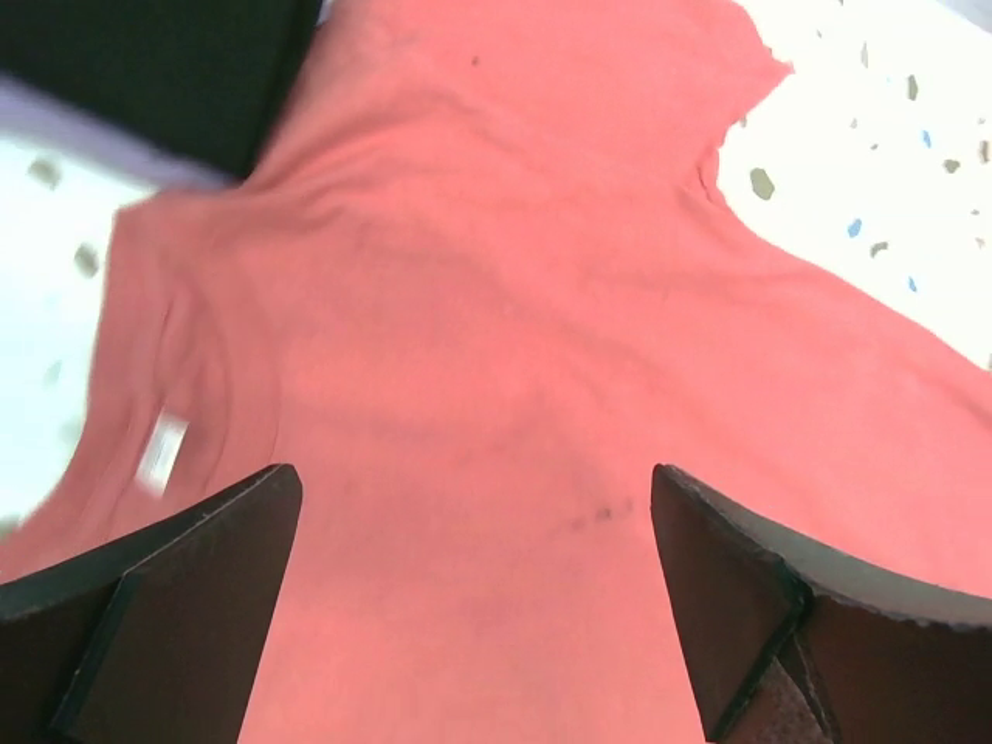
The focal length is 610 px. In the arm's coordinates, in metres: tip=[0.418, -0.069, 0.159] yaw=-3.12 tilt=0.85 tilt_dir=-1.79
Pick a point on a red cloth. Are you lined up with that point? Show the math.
Red cloth: at (496, 279)
Where the gripper would land if lowered straight down: (404, 420)
Error right in the picture ≈ 0.046 m
Error up in the picture ≈ 0.069 m
Picture right, in the arm's axes = (cos(yaw), sin(yaw)) = (cos(-3.12), sin(-3.12)) = (-1.000, -0.022)
Picture up, in the arm's axes = (-sin(yaw), cos(yaw)) = (0.022, -1.000)
Move = error right × picture right + error up × picture up = 0.046 × (-1.000, -0.022) + 0.069 × (0.022, -1.000) = (-0.044, -0.070) m
Goal = tip + move = (0.418, -0.069) + (-0.044, -0.070) = (0.374, -0.139) m
Length of the move = √((-0.044)² + (-0.070)²) = 0.083 m
Lined up (within 0.02 m)? 0.083 ≥ 0.02, so no
